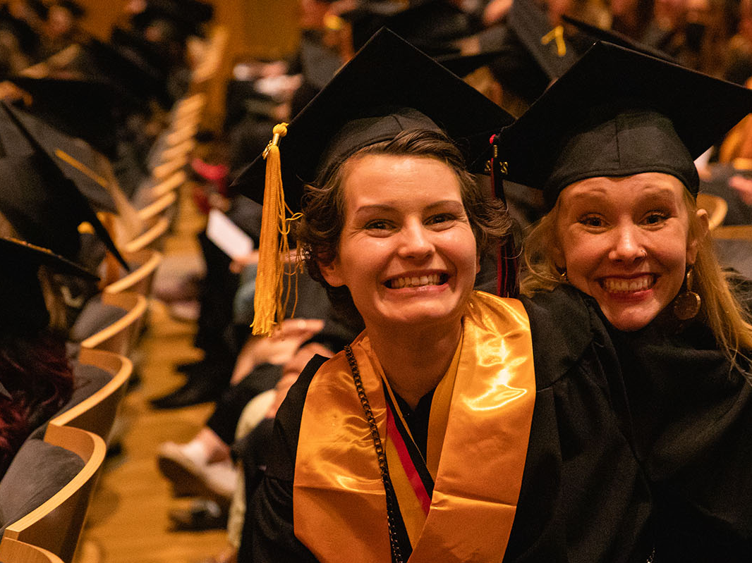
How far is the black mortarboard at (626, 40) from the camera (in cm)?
247.9
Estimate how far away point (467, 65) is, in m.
2.756
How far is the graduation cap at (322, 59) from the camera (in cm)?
489.8
